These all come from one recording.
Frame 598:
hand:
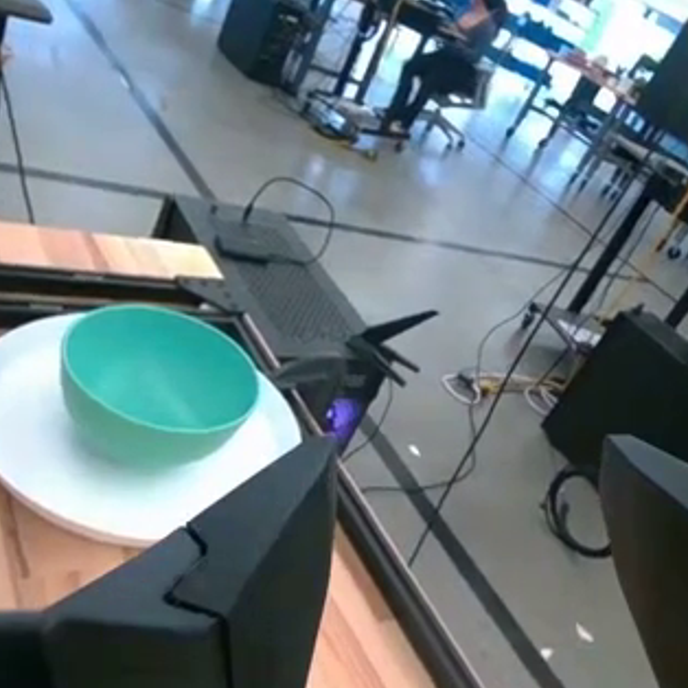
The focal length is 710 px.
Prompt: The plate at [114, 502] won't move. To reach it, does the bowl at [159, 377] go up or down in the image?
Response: down

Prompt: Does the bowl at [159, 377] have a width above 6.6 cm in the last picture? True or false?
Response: true

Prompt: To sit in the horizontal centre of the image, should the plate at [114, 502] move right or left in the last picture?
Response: right

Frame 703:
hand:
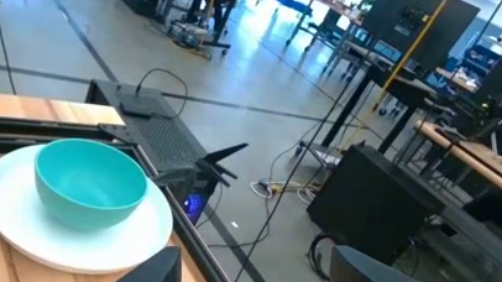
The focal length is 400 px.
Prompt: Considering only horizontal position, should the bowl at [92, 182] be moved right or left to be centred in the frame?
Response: right

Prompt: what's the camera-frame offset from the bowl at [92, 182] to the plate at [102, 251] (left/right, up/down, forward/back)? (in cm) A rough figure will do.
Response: 4 right / 9 down / 8 back

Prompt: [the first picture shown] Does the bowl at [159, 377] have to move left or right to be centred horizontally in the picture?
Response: right

